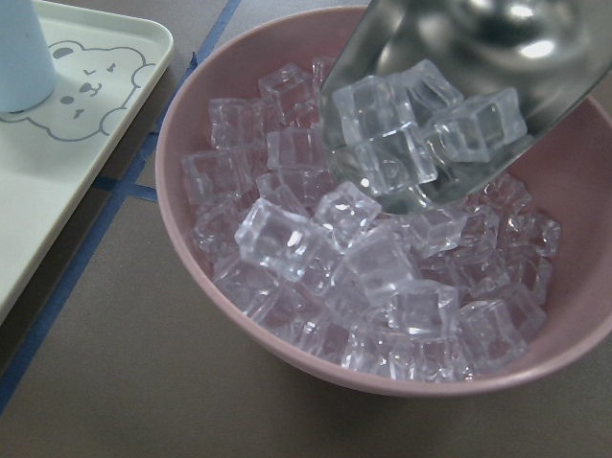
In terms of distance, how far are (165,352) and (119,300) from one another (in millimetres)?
41

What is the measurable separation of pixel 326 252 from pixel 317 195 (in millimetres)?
40

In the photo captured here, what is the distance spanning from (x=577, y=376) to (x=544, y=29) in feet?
0.572

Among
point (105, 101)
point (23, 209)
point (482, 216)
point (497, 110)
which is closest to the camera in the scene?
point (497, 110)

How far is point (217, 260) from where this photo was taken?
18.4cm

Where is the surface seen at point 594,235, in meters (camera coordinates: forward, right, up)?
(0.202, 0.131, -0.003)

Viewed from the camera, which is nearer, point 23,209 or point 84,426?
point 84,426

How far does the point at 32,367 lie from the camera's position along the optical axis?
0.223 meters

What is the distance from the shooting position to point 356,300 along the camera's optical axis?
18.7 cm

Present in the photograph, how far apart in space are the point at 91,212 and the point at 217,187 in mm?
117

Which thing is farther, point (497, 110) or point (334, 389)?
point (334, 389)

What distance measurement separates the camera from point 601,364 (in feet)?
0.782

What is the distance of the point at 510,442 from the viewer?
8.48 inches

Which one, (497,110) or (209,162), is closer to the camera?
(497,110)

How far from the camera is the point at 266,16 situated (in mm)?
391

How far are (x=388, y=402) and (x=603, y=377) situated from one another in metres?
0.117

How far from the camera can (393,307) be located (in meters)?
0.186

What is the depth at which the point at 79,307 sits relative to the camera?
0.793ft

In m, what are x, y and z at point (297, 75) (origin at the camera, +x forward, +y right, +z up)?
(0.246, -0.004, 0.085)

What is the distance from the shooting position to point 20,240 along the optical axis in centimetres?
26.0

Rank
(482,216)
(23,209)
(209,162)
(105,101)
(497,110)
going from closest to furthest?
1. (497,110)
2. (209,162)
3. (482,216)
4. (23,209)
5. (105,101)

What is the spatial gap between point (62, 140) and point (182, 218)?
0.183m

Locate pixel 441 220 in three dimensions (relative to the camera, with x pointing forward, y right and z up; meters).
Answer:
(0.210, 0.064, 0.004)
